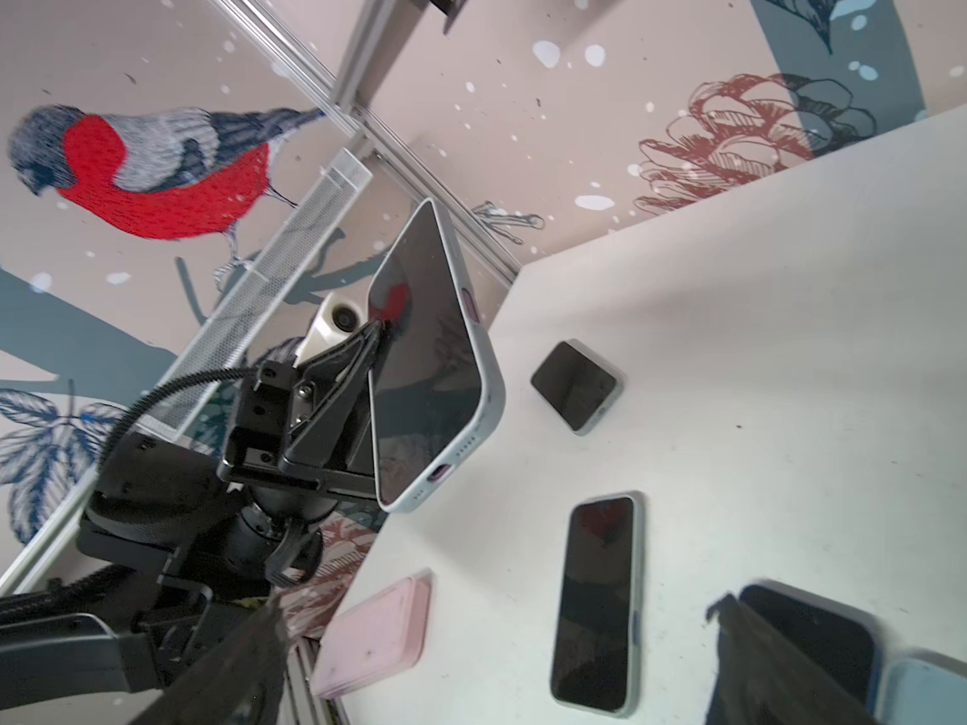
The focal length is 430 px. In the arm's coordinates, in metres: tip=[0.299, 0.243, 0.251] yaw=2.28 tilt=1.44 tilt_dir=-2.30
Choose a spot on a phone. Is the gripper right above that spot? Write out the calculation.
Phone: at (601, 594)
Going straight down, the gripper lands: below the image
Gap right in the image ≈ -0.110 m
Gap up in the image ≈ 0.135 m
Image right, in the arm's axes = (cos(yaw), sin(yaw)) = (cos(2.28), sin(2.28)) = (-0.651, 0.759)
Image up, in the arm's axes = (-sin(yaw), cos(yaw)) = (-0.759, -0.651)
Move = gap right * image right + gap up * image up = -0.110 * (-0.651, 0.759) + 0.135 * (-0.759, -0.651) = (-0.031, -0.171) m
Goal = tip + move = (0.299, 0.243) + (-0.031, -0.171) = (0.268, 0.072) m
Length of the move = sqrt((-0.031)^2 + (-0.171)^2) = 0.174 m
Lined up (within 0.02 m)? 0.174 >= 0.02, so no
